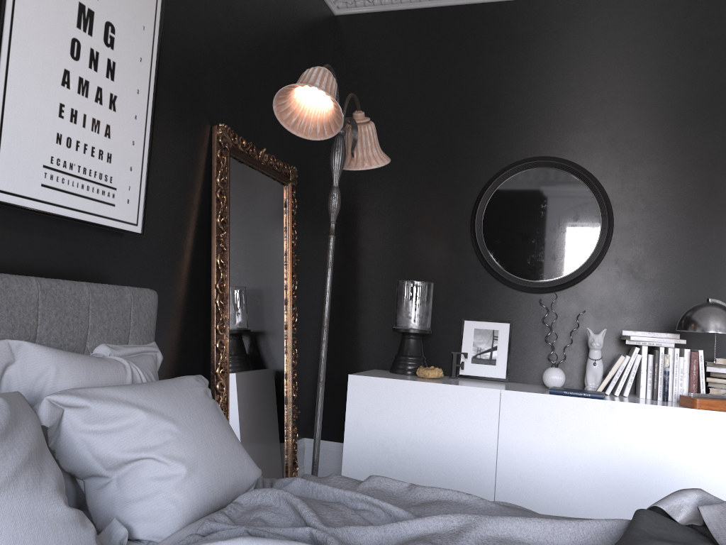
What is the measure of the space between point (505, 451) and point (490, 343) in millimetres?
857

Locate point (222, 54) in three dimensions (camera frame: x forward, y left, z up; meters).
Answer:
(3.31, 0.74, 1.21)

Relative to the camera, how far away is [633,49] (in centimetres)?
413

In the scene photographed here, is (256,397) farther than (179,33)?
Yes

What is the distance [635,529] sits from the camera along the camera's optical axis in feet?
5.39

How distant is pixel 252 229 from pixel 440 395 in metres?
1.46

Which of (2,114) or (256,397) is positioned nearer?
(2,114)

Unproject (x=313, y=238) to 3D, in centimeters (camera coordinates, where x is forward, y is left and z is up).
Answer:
(462, 37, 34)

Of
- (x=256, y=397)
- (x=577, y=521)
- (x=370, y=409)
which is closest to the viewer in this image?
(x=577, y=521)

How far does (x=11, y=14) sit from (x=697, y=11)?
3943mm

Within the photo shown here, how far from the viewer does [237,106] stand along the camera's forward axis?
3.49 metres

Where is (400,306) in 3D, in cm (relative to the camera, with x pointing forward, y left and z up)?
(420, -25, -15)

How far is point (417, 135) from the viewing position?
14.9 ft

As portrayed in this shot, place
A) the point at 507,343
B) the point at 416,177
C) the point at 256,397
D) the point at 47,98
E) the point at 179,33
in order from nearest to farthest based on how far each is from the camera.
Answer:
the point at 47,98, the point at 179,33, the point at 256,397, the point at 507,343, the point at 416,177

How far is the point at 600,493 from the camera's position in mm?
3403

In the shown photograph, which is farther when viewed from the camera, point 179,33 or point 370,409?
point 370,409

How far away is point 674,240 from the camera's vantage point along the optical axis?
3.98 metres

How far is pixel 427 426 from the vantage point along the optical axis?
12.2ft

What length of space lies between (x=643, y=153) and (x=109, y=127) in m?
3.24

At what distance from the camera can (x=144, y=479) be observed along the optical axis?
1.73 metres

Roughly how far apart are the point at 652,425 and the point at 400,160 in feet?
7.91

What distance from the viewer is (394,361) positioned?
4.23m

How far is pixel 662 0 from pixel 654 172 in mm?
1133
